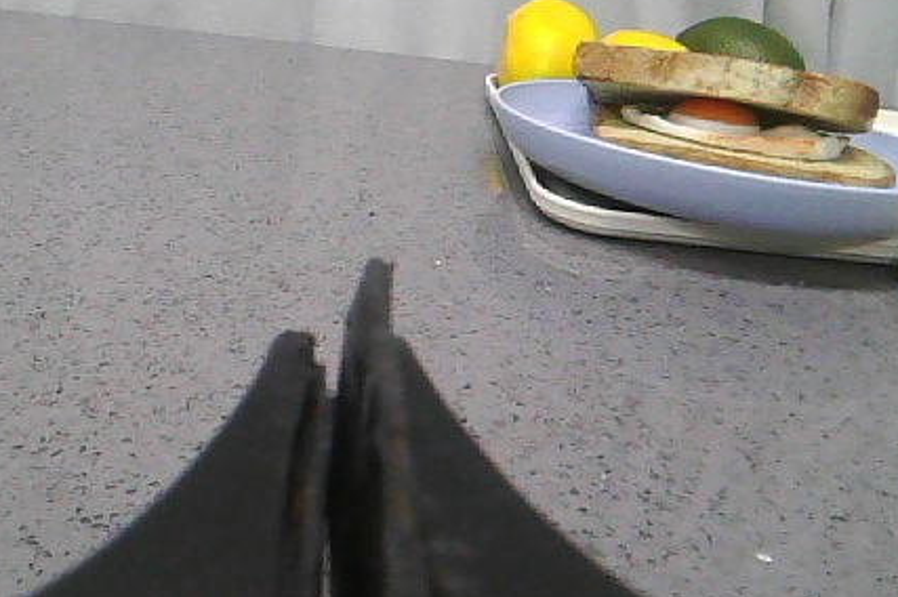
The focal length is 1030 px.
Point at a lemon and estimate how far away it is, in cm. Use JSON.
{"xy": [543, 36], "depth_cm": 63.7}
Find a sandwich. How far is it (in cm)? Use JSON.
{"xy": [728, 108], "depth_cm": 50.0}
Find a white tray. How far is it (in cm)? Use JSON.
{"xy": [602, 215], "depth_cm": 45.4}
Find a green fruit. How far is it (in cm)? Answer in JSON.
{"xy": [743, 36], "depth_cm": 64.9}
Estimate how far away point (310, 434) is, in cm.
10.1
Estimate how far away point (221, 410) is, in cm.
29.9
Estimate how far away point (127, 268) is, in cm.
38.4
